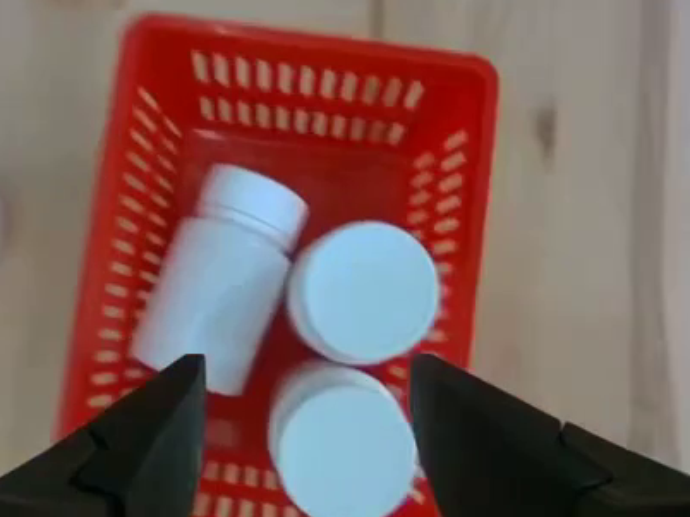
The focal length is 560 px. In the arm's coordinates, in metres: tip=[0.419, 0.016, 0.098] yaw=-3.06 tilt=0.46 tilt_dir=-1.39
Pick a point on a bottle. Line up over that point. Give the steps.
Bottle: pixel (213, 301)
Spot straight below the gripper: (313, 371)
Error right in the picture ≈ -0.030 m
Error up in the picture ≈ 0.021 m
Picture right, in the arm's axes = (cos(yaw), sin(yaw)) = (cos(-3.06), sin(-3.06)) = (-0.997, -0.082)
Picture up, in the arm's axes = (-sin(yaw), cos(yaw)) = (0.082, -0.997)
Move = error right · picture right + error up · picture up = -0.030 · (-0.997, -0.082) + 0.021 · (0.082, -0.997) = (0.032, -0.018) m
Goal = tip + move = (0.419, 0.016) + (0.032, -0.018) = (0.451, -0.002) m
Length of the move = √(0.032² + (-0.018)²) = 0.037 m
Lined up to begin with (within 0.02 m)? 0.037 ≥ 0.02, so no
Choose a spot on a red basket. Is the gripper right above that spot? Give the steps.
Red basket: pixel (356, 117)
Spot straight below the gripper: (313, 371)
Error right in the picture ≈ 0.017 m
Error up in the picture ≈ 0.088 m
Picture right, in the arm's axes = (cos(yaw), sin(yaw)) = (cos(-3.06), sin(-3.06)) = (-0.997, -0.082)
Picture up, in the arm's axes = (-sin(yaw), cos(yaw)) = (0.082, -0.997)
Move = error right · picture right + error up · picture up = 0.017 · (-0.997, -0.082) + 0.088 · (0.082, -0.997) = (-0.010, -0.089) m
Goal = tip + move = (0.419, 0.016) + (-0.010, -0.089) = (0.409, -0.073) m
Length of the move = √((-0.010)² + (-0.089)²) = 0.090 m
Lined up (within 0.02 m)? 0.090 ≥ 0.02, so no
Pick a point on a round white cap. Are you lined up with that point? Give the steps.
Round white cap: pixel (244, 198)
Spot straight below the gripper: (313, 371)
Error right in the picture ≈ -0.021 m
Error up in the picture ≈ 0.053 m
Picture right, in the arm's axes = (cos(yaw), sin(yaw)) = (cos(-3.06), sin(-3.06)) = (-0.997, -0.082)
Picture up, in the arm's axes = (-sin(yaw), cos(yaw)) = (0.082, -0.997)
Move = error right · picture right + error up · picture up = -0.021 · (-0.997, -0.082) + 0.053 · (0.082, -0.997) = (0.025, -0.051) m
Goal = tip + move = (0.419, 0.016) + (0.025, -0.051) = (0.444, -0.035) m
Length of the move = √(0.025² + (-0.051)²) = 0.057 m
Lined up (within 0.02 m)? 0.057 ≥ 0.02, so no
